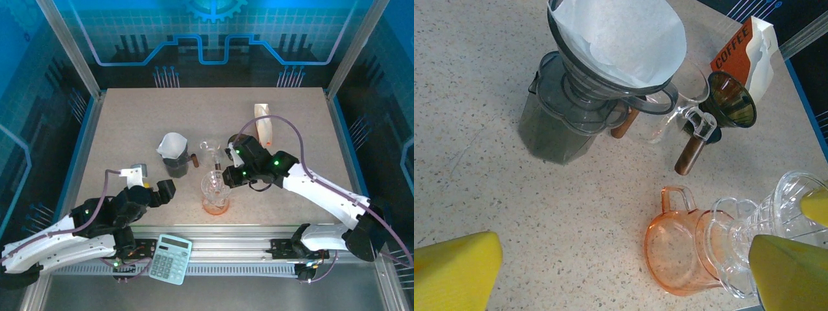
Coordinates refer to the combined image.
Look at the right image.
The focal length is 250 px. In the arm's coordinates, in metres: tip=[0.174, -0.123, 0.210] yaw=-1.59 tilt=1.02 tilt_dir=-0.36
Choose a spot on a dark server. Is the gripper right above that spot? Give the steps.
Dark server: at (553, 129)
Where the gripper would land: (528, 266)
Error right in the picture ≈ -0.009 m (measured in the arm's xy plane; from this camera angle, the point appears right of the landing spot)
Error up in the picture ≈ 0.117 m
Picture right, in the arm's axes = (cos(yaw), sin(yaw)) = (cos(-1.59), sin(-1.59)) = (-0.019, -1.000)
Picture up, in the arm's axes = (-sin(yaw), cos(yaw)) = (1.000, -0.019)
Move = error right × picture right + error up × picture up = -0.009 × (-0.019, -1.000) + 0.117 × (1.000, -0.019) = (0.117, 0.007) m
Goal = tip + move = (0.174, -0.123) + (0.117, 0.007) = (0.291, -0.116) m
Length of the move = √(0.117² + 0.007²) = 0.117 m
Lined up (within 0.02 m)? 0.117 ≥ 0.02, so no
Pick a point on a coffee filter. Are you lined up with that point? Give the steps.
Coffee filter: at (621, 39)
Where the gripper would land: (528, 266)
Error right in the picture ≈ 0.018 m
Error up in the picture ≈ 0.166 m
Picture right, in the arm's axes = (cos(yaw), sin(yaw)) = (cos(-1.59), sin(-1.59)) = (-0.019, -1.000)
Picture up, in the arm's axes = (-sin(yaw), cos(yaw)) = (1.000, -0.019)
Move = error right × picture right + error up × picture up = 0.018 × (-0.019, -1.000) + 0.166 × (1.000, -0.019) = (0.166, -0.021) m
Goal = tip + move = (0.174, -0.123) + (0.166, -0.021) = (0.340, -0.144) m
Length of the move = √(0.166² + (-0.021)²) = 0.167 m
Lined up (within 0.02 m)? 0.167 ≥ 0.02, so no
